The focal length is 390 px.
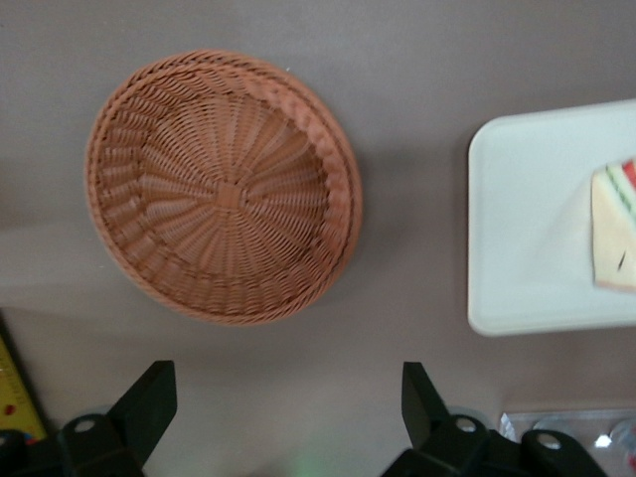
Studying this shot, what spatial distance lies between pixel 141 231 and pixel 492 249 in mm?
417

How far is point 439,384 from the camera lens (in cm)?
53.7

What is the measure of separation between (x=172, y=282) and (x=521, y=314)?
43.5cm

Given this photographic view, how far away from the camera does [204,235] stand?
1.515 feet

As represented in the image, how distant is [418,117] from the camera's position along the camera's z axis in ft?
1.348

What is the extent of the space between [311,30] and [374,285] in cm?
29.6

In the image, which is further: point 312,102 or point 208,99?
point 208,99

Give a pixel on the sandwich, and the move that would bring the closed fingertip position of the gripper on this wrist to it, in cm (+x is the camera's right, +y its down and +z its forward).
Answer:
(615,229), offset (35.1, -6.9, 27.7)

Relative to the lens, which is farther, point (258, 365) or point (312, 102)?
point (258, 365)

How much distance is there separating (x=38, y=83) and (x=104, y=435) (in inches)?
18.36

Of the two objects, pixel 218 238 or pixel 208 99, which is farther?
pixel 218 238

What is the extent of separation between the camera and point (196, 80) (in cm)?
37.3

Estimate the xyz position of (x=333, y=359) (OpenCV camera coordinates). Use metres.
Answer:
(0.017, 0.160, 0.532)

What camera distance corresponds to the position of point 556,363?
514mm

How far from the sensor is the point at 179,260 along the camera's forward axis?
0.472 m

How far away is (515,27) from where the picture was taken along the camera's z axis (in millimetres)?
375

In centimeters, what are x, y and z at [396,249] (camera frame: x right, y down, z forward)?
(9.1, 0.8, 46.7)

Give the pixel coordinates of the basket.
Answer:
[225, 189]

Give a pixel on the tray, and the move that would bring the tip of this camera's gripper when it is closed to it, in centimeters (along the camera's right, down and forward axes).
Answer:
[527,229], offset (25.2, -6.9, 28.3)

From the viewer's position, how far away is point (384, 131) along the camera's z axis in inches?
16.44
